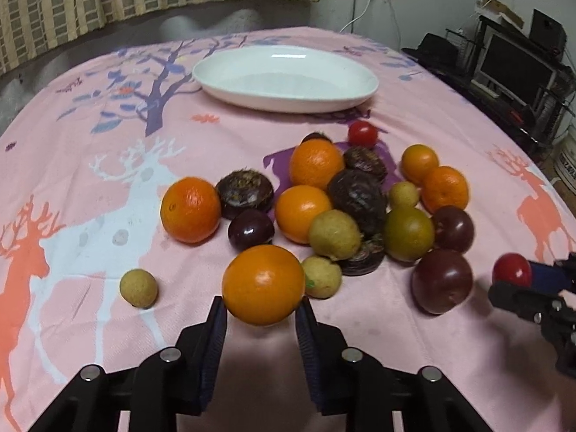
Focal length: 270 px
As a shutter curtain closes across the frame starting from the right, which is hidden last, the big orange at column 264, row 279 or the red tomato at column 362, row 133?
the big orange

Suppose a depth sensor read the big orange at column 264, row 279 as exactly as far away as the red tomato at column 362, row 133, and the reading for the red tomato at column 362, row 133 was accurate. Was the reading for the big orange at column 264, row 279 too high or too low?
too high

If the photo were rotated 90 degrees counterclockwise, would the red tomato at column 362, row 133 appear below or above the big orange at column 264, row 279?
above

